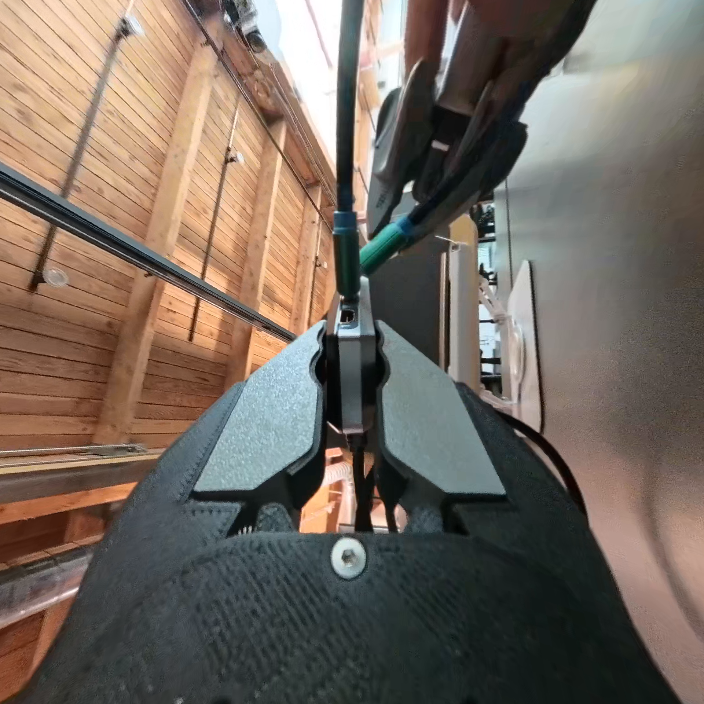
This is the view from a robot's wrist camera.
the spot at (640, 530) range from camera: 0.155 meters
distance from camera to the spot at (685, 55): 0.122 meters
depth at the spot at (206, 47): 3.111 meters
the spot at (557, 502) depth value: 0.062 meters
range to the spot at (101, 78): 2.308 meters
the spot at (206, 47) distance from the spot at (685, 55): 4.609 meters
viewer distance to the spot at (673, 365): 0.131 meters
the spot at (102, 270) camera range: 2.320 meters
